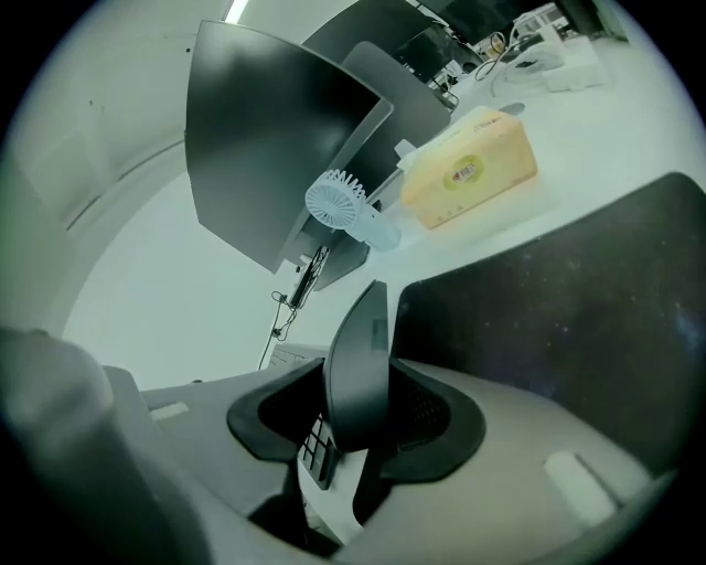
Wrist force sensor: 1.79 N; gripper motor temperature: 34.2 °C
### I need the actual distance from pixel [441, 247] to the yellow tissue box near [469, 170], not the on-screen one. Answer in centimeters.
7.2

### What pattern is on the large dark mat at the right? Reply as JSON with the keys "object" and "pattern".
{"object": "dark mat", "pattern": "small pale specks like a starry sky"}

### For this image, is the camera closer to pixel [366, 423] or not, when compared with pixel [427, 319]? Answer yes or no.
Yes.

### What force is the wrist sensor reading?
1.79 N

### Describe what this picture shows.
A fisheye view past a gripper shows a desk with monitors, a small pale fan, a yellow tissue box, a dark mat and some cables.

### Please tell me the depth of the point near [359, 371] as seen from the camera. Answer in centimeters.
8.6

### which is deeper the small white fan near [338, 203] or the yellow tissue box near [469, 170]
small white fan

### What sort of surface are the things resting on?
They are on a white desk in what looks like an office.

